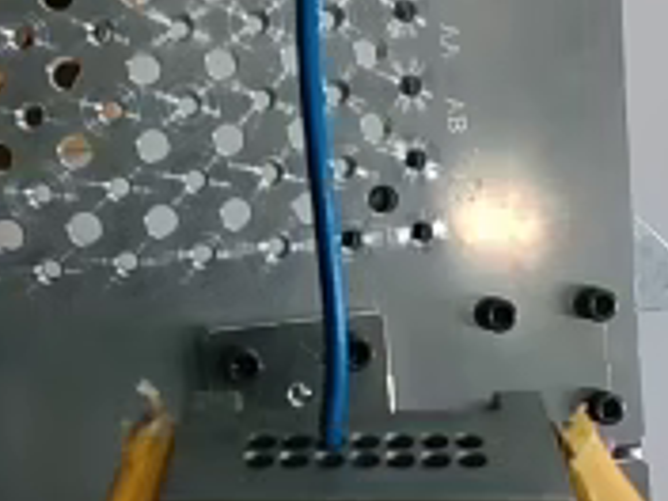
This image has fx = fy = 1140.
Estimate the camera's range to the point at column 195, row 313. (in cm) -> Around 31 cm.
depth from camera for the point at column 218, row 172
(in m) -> Around 0.30 m.
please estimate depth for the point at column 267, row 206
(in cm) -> Around 31 cm.
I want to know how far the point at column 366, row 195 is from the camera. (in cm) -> Around 31 cm.
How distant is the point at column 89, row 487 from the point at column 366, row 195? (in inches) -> Around 4 in.
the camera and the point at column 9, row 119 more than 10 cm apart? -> Yep.
